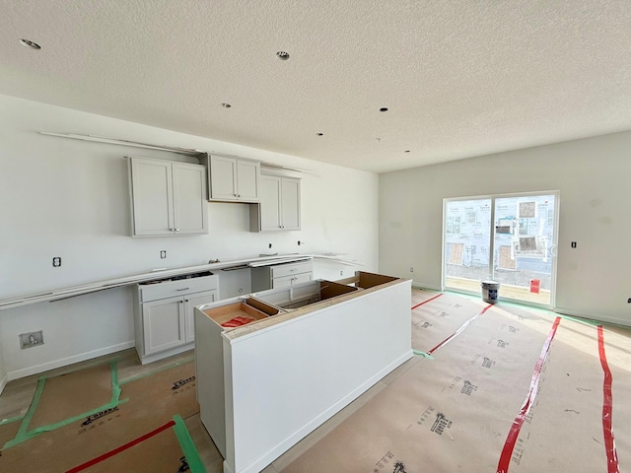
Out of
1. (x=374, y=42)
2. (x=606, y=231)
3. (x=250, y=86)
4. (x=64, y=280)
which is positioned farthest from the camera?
(x=606, y=231)

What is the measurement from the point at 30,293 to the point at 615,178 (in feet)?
24.5

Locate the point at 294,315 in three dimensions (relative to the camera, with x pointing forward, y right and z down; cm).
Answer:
(187, -15, 56)

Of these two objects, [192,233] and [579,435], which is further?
[192,233]

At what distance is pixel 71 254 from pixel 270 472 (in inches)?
117

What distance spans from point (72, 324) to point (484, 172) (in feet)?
21.9

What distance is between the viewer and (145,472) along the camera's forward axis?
167 centimetres

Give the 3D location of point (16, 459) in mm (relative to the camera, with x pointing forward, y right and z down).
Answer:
(1776, -2015, 1504)

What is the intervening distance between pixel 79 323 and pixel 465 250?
6.36 metres

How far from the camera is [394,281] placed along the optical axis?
9.61ft

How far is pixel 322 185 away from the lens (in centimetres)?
544

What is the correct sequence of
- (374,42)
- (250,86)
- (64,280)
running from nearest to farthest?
(374,42) → (250,86) → (64,280)

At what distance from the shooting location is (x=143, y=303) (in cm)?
289

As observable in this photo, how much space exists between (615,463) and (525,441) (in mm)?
472

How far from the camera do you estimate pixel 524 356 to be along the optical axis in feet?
10.0

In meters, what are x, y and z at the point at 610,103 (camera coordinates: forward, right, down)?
(2.81, 3.14, -1.41)

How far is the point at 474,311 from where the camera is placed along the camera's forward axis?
4.46m

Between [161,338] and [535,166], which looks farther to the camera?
[535,166]

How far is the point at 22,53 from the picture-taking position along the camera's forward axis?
6.15 ft

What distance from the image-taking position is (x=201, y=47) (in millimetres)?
1843

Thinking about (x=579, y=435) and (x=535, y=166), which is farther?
(x=535, y=166)

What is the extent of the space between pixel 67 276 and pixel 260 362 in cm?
266

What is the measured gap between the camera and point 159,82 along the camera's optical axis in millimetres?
2279
